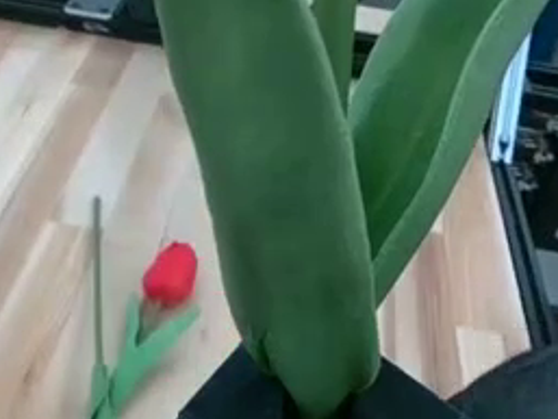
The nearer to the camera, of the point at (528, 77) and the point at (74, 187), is the point at (74, 187).
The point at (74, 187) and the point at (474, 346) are 32.7 cm apart.
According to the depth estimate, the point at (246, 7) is 8.0 cm from the camera.
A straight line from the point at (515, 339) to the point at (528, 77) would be 35.9 cm long.
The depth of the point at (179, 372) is 44.0 cm.
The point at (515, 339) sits 51.0 cm from the camera.
